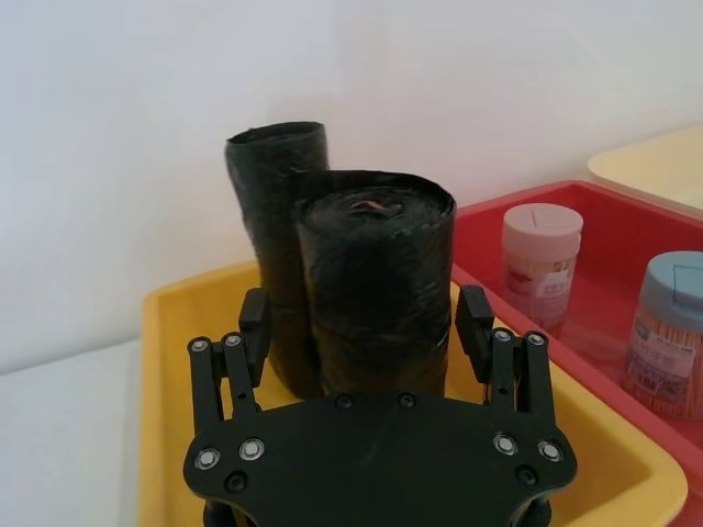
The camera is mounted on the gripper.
Between the spot at pixel (241,174) and the spot at pixel (422,426), the one closer to the camera is the spot at pixel (422,426).
The distance from the garbage bag near (372,287) to the spot at pixel (233,112) is 9.6 in.
From the viewpoint of this photo, the spot at pixel (193,225) is 13.8 in away.
The spot at pixel (82,300) has a depth from the camera of 13.8 in.
The segment joining the spot at pixel (422,426) and the spot at pixel (241,174) has a length of 6.2 in.
From the spot at pixel (152,202) to the spot at pixel (466,36) it is 11.1 in.
